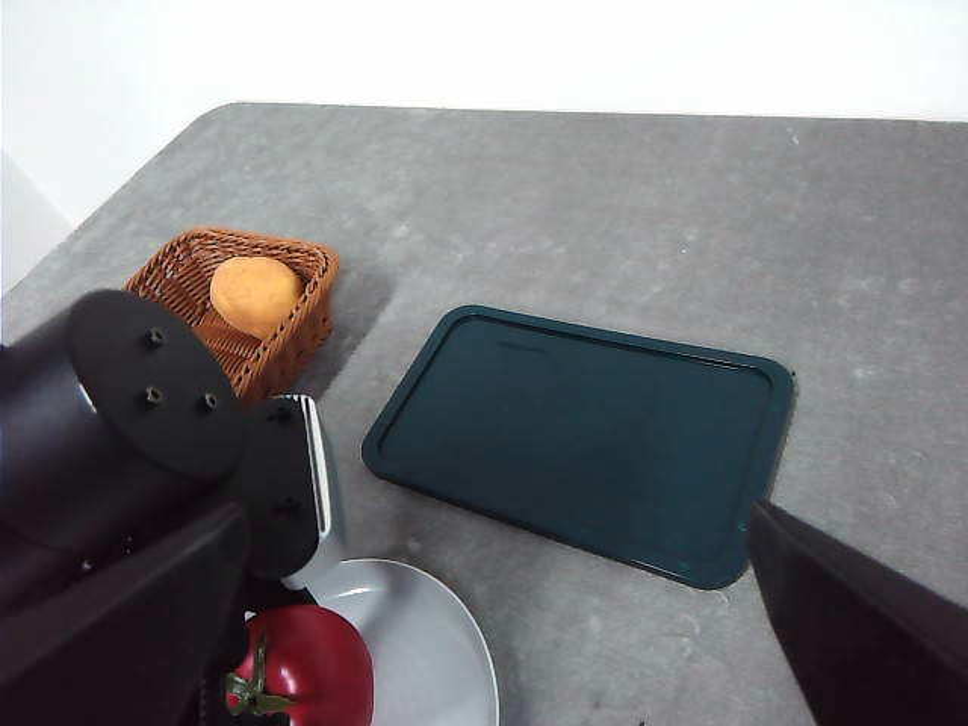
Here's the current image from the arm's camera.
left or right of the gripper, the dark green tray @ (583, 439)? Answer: right
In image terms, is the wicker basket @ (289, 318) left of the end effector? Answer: yes
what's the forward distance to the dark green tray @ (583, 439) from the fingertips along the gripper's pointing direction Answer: ~30.2 cm
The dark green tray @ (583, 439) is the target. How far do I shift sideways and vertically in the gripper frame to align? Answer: right by 5.8 cm, then down by 14.2 cm
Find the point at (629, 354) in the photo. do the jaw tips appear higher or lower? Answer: lower
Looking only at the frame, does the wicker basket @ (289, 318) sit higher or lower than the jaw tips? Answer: higher
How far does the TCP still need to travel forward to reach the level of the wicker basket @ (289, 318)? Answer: ~39.2 cm
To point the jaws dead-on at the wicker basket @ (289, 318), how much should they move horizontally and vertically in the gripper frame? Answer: left by 15.7 cm, then down by 8.6 cm
